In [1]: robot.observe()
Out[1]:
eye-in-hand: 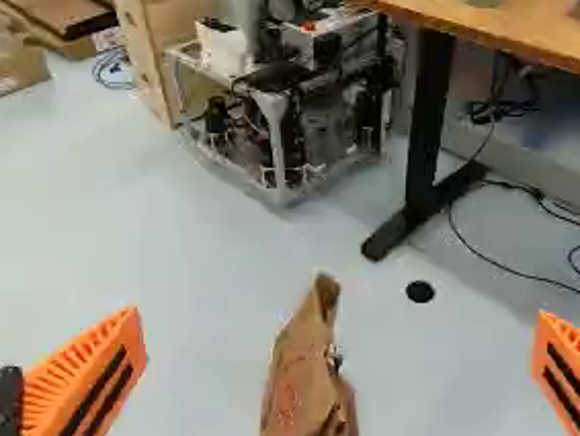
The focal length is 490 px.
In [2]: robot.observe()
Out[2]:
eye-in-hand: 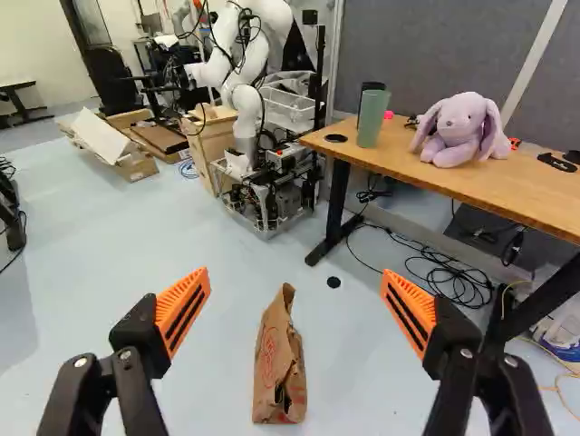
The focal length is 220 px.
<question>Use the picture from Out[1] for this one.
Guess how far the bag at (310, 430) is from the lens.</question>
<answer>approx. 70.1cm</answer>
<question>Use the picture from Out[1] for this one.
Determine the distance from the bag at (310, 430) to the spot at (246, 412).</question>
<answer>approx. 37.8cm</answer>
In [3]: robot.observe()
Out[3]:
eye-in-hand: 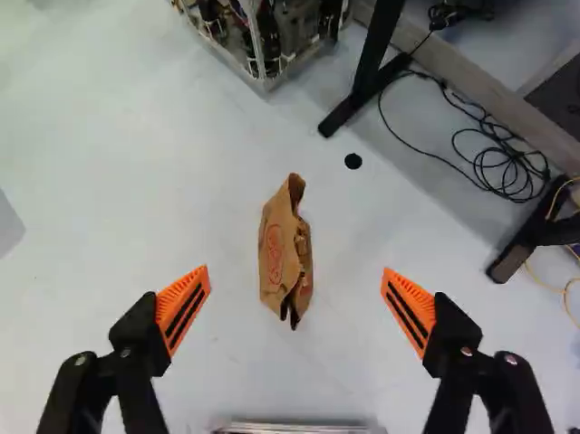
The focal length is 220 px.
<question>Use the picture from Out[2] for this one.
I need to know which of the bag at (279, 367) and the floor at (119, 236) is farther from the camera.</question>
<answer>the floor</answer>
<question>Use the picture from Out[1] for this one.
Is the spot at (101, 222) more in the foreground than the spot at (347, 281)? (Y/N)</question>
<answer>N</answer>
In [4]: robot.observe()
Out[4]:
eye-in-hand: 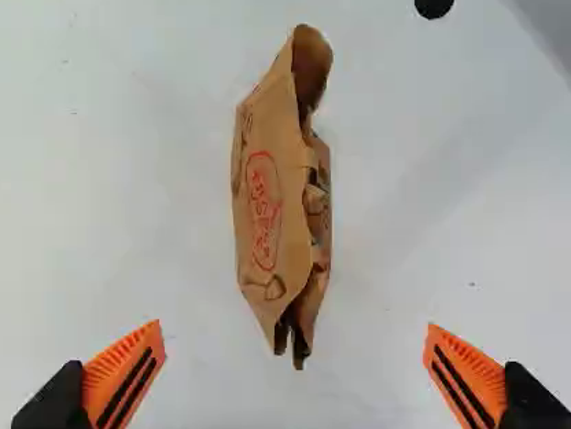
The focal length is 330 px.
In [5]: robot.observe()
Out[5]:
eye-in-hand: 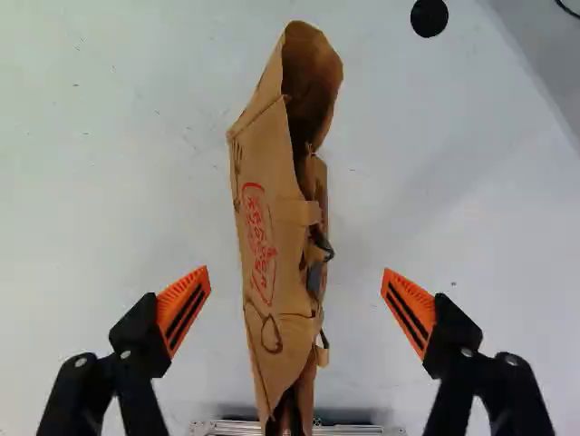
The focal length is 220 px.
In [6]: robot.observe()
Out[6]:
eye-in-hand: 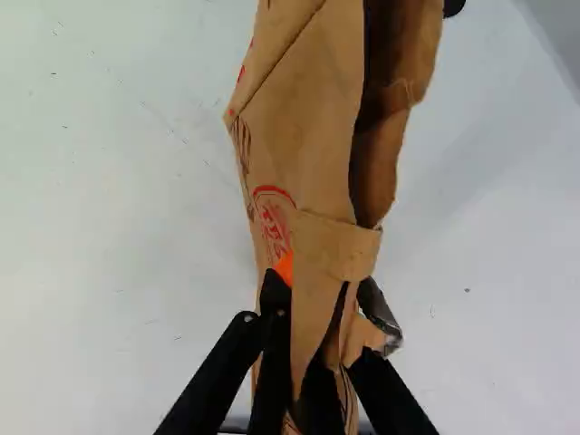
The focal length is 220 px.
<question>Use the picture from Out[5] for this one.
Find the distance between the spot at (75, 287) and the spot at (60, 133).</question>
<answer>approx. 35.6cm</answer>
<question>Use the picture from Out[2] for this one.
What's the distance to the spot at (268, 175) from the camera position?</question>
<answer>approx. 119.8cm</answer>
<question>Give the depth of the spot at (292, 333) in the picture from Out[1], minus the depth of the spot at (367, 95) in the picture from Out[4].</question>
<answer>25.8cm</answer>
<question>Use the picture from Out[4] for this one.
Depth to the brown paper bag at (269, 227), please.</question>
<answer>approx. 45.9cm</answer>
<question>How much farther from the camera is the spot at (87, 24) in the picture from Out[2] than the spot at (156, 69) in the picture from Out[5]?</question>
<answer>249.4cm</answer>
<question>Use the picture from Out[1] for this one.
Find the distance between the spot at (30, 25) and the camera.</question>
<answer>approx. 245.2cm</answer>
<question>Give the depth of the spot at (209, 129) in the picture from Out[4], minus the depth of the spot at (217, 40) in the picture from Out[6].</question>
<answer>31.9cm</answer>
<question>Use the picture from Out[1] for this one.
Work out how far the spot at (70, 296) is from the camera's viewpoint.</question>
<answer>approx. 133.2cm</answer>
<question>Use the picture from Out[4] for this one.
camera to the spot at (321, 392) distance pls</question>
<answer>approx. 69.3cm</answer>
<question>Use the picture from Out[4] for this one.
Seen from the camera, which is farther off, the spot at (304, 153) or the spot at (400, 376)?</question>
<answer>the spot at (400, 376)</answer>
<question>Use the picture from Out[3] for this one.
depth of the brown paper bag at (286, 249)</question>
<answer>approx. 54.2cm</answer>
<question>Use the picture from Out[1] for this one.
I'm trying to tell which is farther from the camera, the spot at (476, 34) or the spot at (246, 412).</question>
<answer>the spot at (246, 412)</answer>
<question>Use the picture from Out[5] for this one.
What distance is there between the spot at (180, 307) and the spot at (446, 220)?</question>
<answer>approx. 53.6cm</answer>
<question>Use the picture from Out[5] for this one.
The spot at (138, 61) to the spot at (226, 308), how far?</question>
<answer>approx. 55.3cm</answer>
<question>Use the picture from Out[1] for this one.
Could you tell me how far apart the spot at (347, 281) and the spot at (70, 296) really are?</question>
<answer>approx. 71.7cm</answer>
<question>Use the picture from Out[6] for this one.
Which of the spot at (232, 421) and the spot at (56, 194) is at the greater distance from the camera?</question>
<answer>the spot at (232, 421)</answer>
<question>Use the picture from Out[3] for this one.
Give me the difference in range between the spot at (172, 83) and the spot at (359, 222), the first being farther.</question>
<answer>approx. 13.3cm</answer>
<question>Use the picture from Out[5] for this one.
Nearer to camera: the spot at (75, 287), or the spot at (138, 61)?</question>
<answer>the spot at (138, 61)</answer>
